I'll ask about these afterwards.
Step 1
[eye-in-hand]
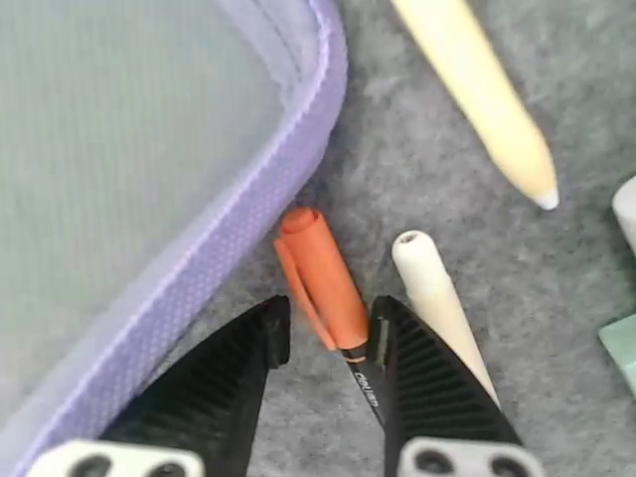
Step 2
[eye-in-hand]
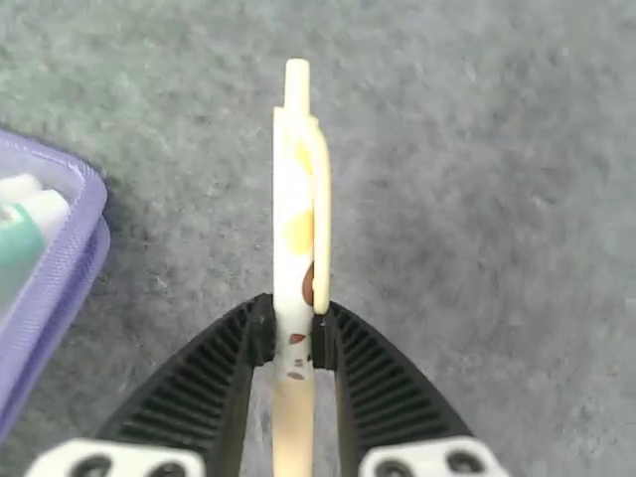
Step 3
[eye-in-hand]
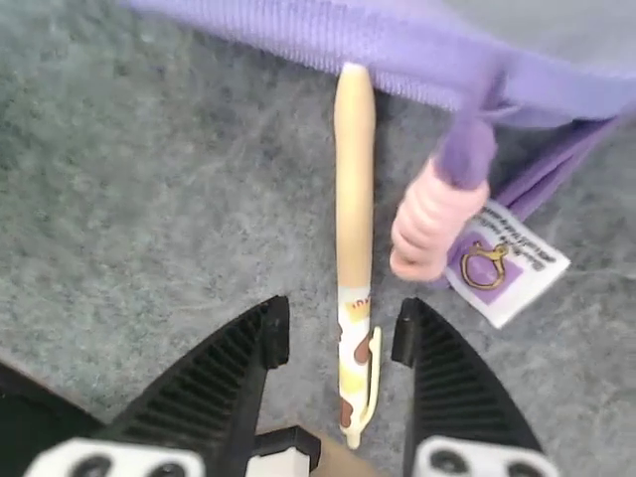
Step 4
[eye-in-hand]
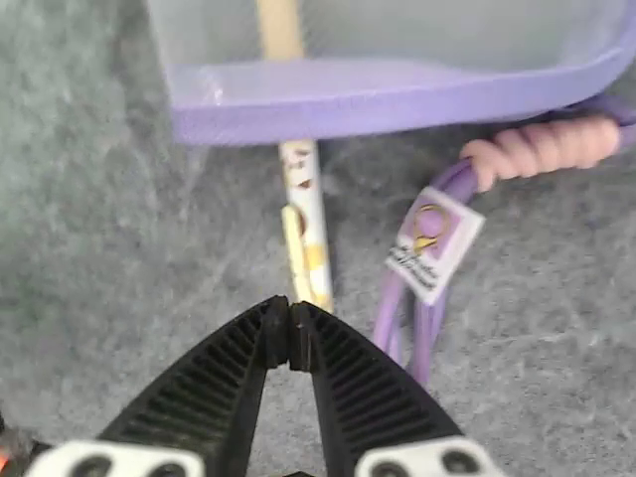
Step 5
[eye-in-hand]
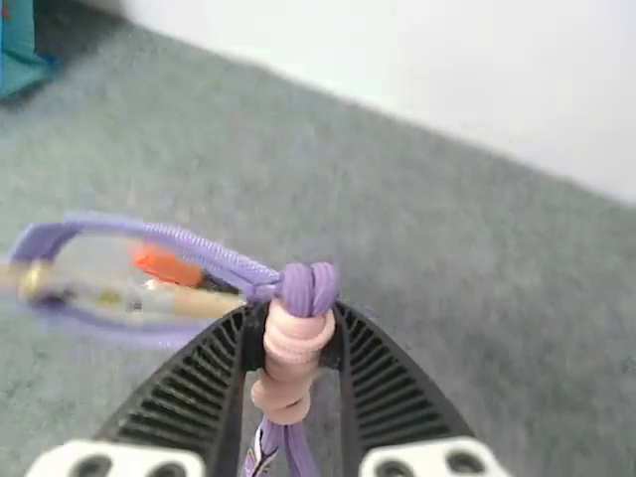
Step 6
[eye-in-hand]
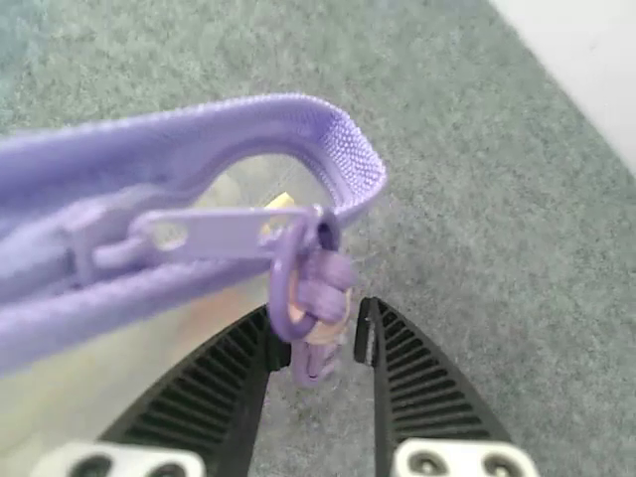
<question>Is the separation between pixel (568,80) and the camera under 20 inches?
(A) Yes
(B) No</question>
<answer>(A)</answer>
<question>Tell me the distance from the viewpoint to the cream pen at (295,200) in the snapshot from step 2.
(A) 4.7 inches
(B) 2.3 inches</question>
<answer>(A)</answer>
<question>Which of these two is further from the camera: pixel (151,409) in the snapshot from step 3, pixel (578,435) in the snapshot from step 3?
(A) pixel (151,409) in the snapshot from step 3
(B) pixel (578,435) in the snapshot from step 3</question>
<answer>(B)</answer>
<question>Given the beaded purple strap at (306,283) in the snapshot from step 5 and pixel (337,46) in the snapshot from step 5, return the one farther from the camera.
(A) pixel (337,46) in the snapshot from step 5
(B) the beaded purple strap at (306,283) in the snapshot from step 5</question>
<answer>(A)</answer>
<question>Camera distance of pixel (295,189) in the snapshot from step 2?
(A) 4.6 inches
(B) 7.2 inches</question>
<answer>(A)</answer>
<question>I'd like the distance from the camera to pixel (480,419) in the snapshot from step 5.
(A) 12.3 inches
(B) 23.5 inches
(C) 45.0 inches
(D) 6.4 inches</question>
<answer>(A)</answer>
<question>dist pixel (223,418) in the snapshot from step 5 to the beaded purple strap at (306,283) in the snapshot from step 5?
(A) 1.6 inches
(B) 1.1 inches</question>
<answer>(A)</answer>
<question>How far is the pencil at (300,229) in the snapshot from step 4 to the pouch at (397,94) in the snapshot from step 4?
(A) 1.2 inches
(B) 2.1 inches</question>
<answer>(B)</answer>
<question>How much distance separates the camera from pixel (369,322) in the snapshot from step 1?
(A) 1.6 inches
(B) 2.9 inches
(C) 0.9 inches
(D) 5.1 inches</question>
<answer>(D)</answer>
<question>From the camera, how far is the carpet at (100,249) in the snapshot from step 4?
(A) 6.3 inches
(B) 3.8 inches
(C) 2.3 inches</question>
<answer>(A)</answer>
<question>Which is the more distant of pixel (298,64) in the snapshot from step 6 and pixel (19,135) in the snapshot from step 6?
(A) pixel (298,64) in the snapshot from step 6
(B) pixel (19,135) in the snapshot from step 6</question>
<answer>(A)</answer>
